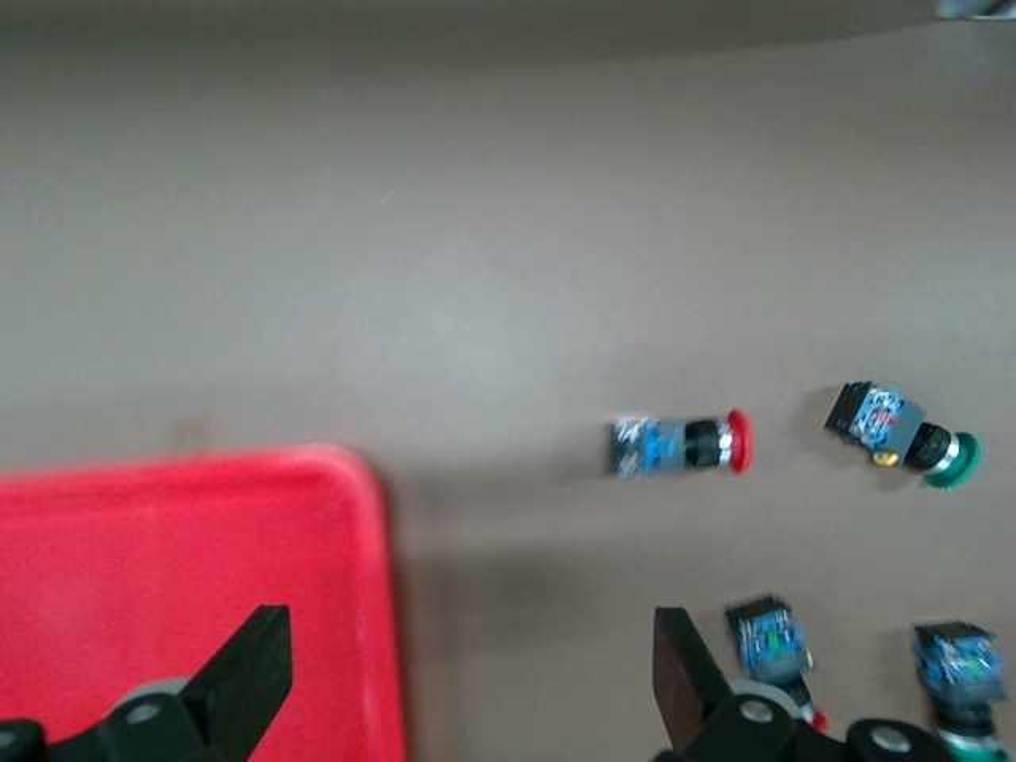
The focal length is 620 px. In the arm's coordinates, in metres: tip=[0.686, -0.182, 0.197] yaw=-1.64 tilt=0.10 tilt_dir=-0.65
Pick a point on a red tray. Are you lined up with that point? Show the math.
Red tray: at (135, 567)
Going straight down, the gripper lands at: (478, 487)
Gap right in the picture ≈ -0.204 m
Gap up in the picture ≈ -0.040 m
Picture right, in the arm's axes = (cos(yaw), sin(yaw)) = (cos(-1.64), sin(-1.64)) = (-0.069, -0.998)
Picture up, in the arm's axes = (-sin(yaw), cos(yaw)) = (0.998, -0.069)
Move = gap right × picture right + gap up × picture up = -0.204 × (-0.069, -0.998) + (-0.040) × (0.998, -0.069) = (-0.026, 0.206) m
New position = tip + move = (0.686, -0.182) + (-0.026, 0.206) = (0.660, 0.024) m
Distance to move = √((-0.026)² + 0.206²) = 0.208 m
Lined up (within 0.02 m)? 0.208 ≥ 0.02, so no
